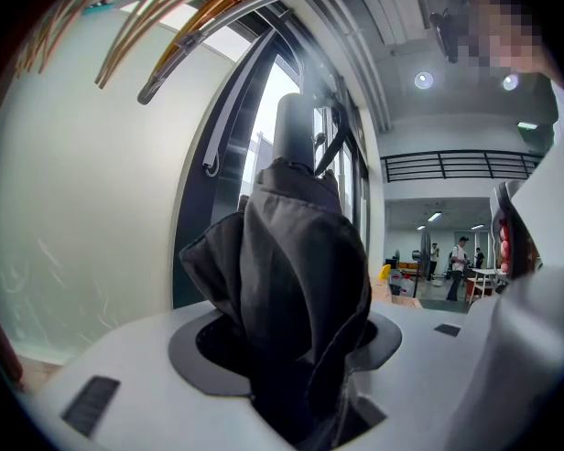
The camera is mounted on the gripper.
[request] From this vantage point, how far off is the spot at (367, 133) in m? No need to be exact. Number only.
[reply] 2.4
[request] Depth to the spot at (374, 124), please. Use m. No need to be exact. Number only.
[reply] 2.9
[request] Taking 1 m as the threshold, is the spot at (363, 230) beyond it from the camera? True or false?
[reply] True
